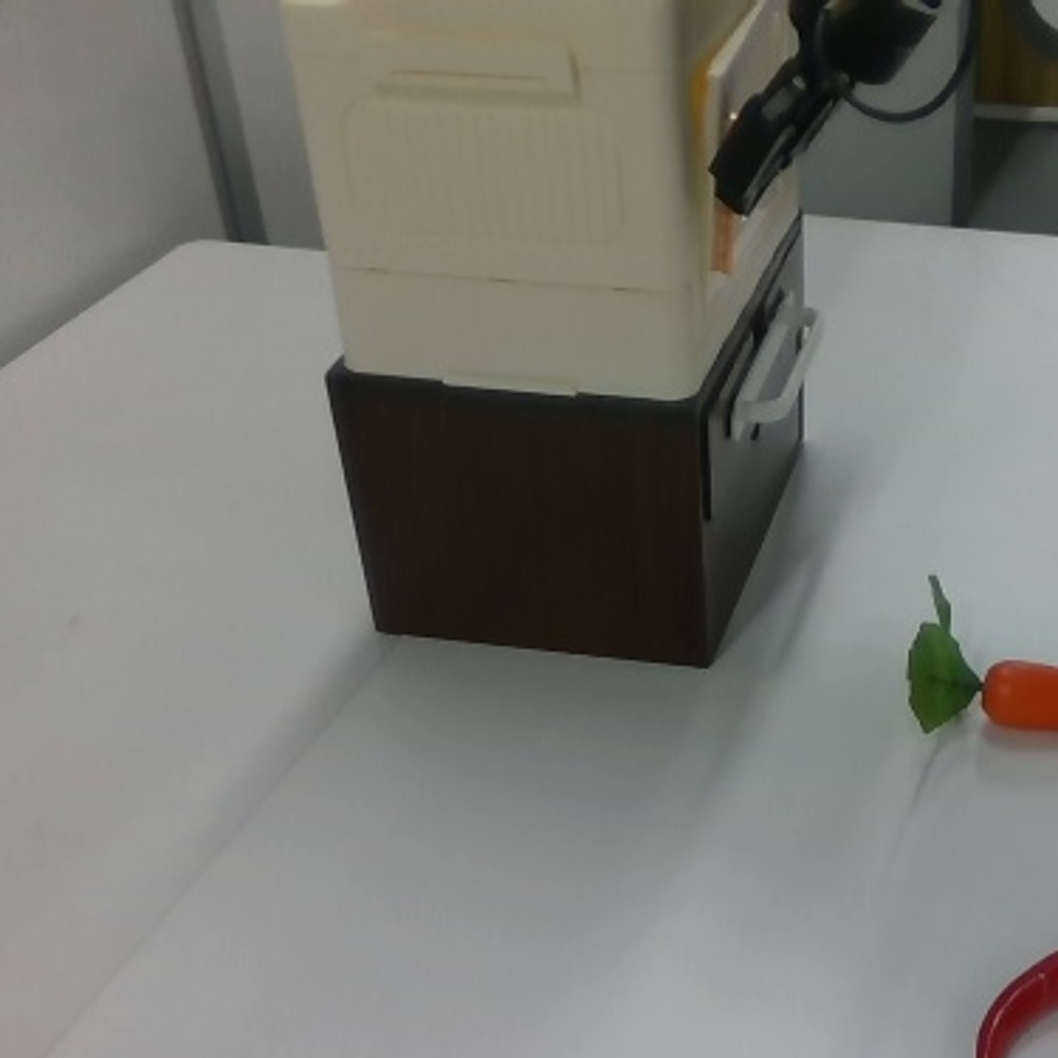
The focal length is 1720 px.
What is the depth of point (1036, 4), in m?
0.832
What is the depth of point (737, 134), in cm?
100.7
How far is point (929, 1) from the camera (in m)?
0.931
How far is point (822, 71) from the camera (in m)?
0.981
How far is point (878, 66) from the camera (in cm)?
97.9
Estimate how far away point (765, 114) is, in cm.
98.0
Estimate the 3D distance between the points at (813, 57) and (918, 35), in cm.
6.0
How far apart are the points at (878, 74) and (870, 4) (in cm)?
4.5
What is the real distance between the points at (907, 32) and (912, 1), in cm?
2.6
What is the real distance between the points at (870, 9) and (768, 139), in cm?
9.0
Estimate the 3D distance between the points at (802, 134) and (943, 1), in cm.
11.7
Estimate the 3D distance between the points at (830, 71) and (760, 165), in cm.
6.6
